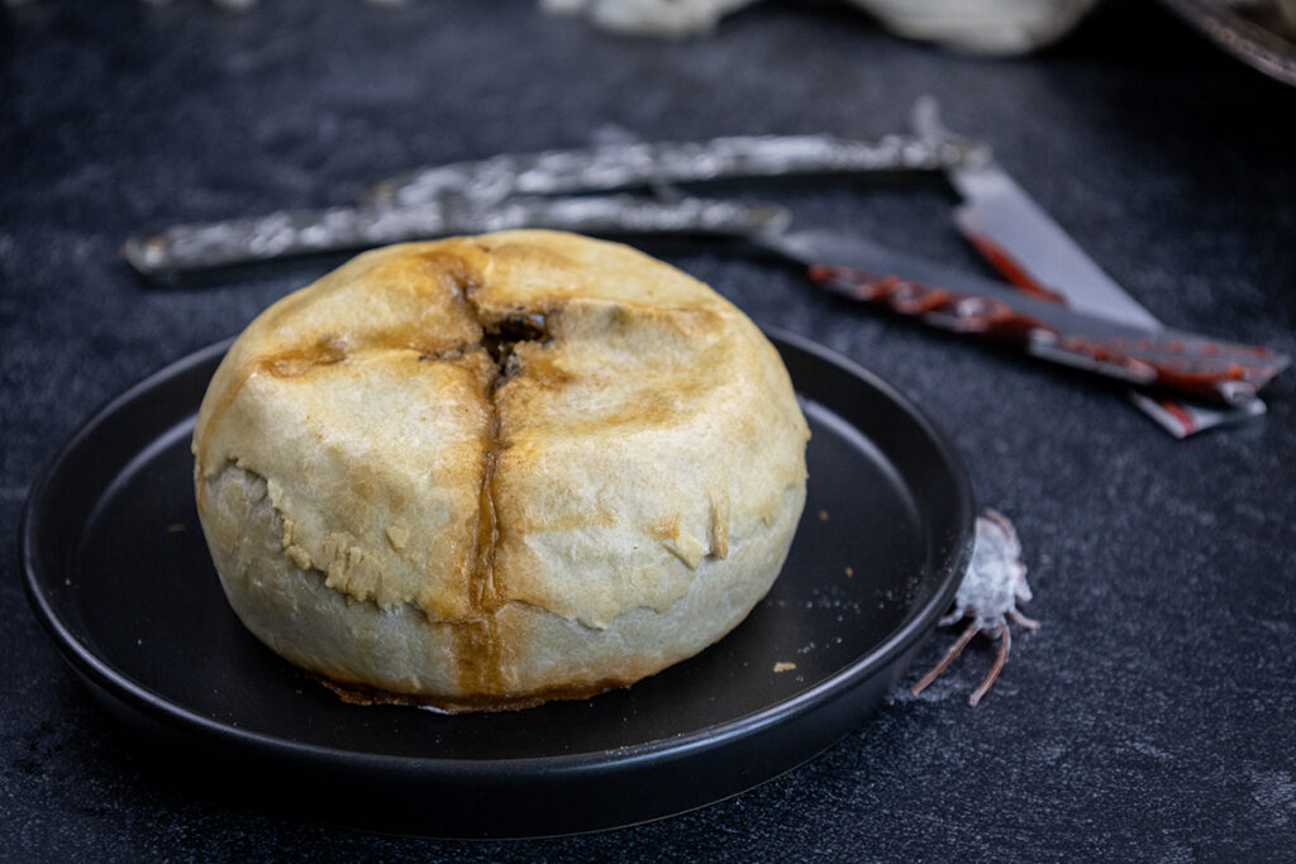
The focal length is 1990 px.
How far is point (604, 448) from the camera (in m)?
0.37
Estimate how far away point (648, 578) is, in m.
0.37
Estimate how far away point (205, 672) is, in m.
0.39
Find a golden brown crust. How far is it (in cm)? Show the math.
Position in the image: (500, 471)
Endpoints: (200, 486), (801, 449)
Apparent span = √((801 − 200)² + (486 − 449)²) = 602 px
True span ≈ 11.4 cm
Depth = focal length × true span ÷ apparent span = 1990 × 11.4 ÷ 602 = 37.7 cm
